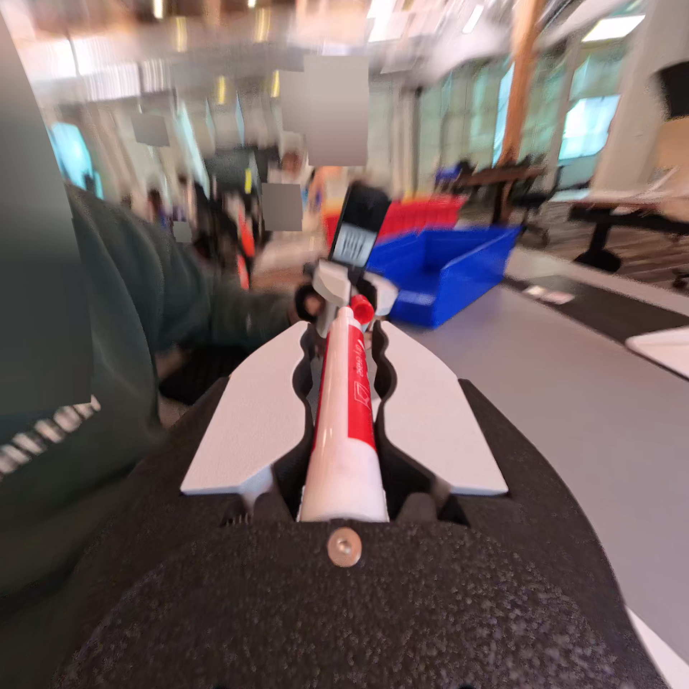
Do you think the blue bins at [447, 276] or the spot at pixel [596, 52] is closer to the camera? the blue bins at [447, 276]
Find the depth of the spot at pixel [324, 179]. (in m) approx. 3.79 metres
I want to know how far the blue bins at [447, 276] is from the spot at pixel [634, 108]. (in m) approx. 5.48 metres
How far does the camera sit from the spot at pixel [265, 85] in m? approx. 4.19 metres
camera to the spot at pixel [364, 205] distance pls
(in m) approx. 0.30 metres
